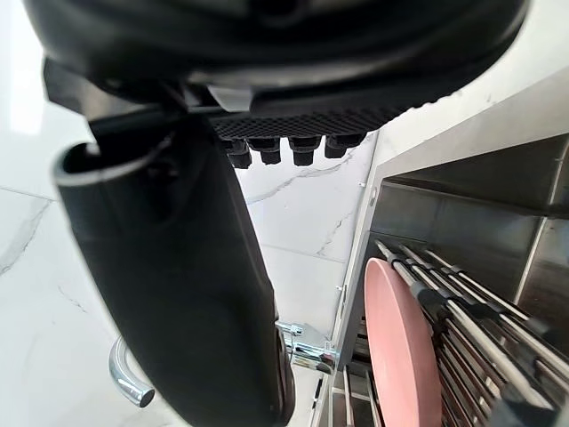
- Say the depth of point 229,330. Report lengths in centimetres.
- About 6.1 cm.
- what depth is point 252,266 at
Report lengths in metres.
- About 0.068 m.
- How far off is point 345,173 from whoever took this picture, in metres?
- About 0.501 m.
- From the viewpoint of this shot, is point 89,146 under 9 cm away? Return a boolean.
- True
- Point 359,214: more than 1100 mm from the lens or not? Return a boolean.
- False
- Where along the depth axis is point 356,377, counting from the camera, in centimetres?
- About 37.4 cm.
